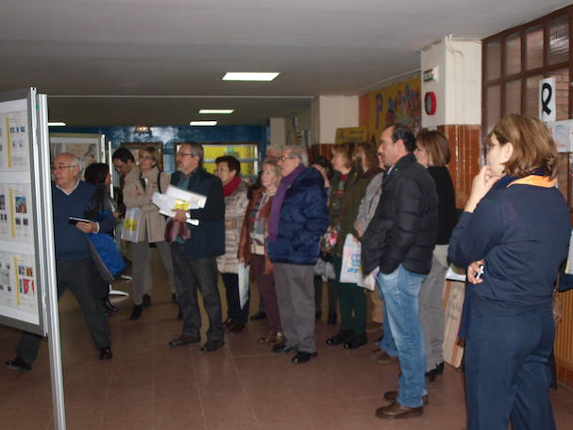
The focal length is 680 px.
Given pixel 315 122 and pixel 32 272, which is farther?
pixel 315 122

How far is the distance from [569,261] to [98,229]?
10.2ft

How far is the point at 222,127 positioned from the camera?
1792 cm

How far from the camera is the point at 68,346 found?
572 cm

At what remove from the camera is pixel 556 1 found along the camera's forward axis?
435cm

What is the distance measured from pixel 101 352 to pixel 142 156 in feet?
7.56

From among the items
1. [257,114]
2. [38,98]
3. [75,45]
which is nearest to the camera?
[38,98]

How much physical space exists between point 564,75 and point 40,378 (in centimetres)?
418

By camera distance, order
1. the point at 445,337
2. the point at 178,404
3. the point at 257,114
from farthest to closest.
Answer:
1. the point at 257,114
2. the point at 445,337
3. the point at 178,404

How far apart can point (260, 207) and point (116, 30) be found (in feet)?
5.63

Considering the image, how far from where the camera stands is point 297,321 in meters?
5.00

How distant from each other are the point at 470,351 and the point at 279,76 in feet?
20.2

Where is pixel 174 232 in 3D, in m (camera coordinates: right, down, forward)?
(-0.87, 0.14, 5.33)

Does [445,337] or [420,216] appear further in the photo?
[445,337]

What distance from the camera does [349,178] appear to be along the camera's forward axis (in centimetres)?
536

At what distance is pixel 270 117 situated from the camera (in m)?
14.5

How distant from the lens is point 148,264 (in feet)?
23.7

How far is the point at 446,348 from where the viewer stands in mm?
4973

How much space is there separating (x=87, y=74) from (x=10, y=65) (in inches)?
33.9

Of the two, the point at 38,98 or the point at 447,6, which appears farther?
the point at 447,6

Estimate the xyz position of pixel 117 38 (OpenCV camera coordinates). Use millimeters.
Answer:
(-1343, -1406, 5632)

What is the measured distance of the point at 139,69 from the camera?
741 centimetres

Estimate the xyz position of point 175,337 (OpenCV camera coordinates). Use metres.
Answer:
(-0.96, 1.07, 5.91)
